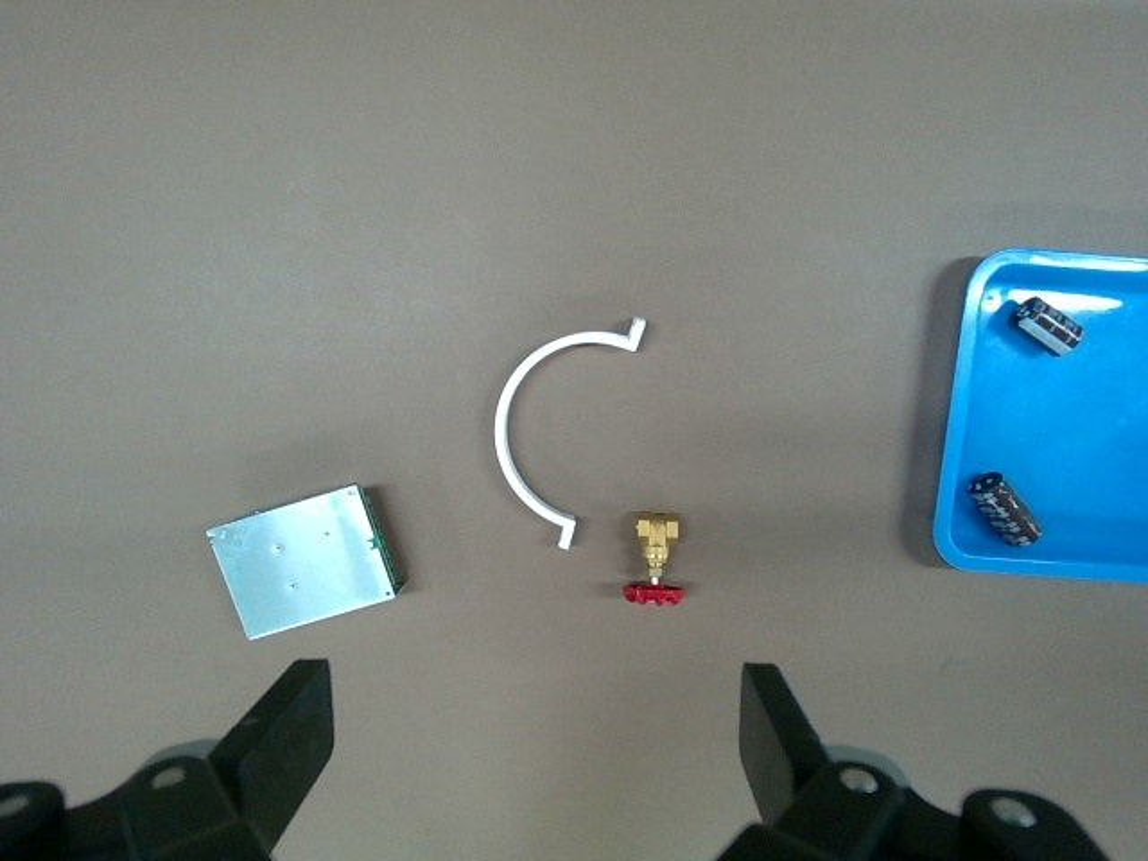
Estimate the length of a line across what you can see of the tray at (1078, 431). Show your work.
Physical span ≈ 26.3 cm
Opposite edges: (1038, 575), (1055, 251)
Span in pixels = √((1055 − 1038)² + (575 − 251)²) = 324 px
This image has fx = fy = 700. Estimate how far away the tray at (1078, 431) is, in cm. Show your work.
Distance = focal length × physical span ÷ span in pixels = 700 × 26.3 ÷ 324 = 56.8 cm
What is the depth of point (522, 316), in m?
0.576
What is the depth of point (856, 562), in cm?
60.5
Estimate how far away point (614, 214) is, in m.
0.566
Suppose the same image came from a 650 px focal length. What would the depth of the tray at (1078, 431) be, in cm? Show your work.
Distance = focal length × physical span ÷ span in pixels = 650 × 26.3 ÷ 324 = 52.8 cm
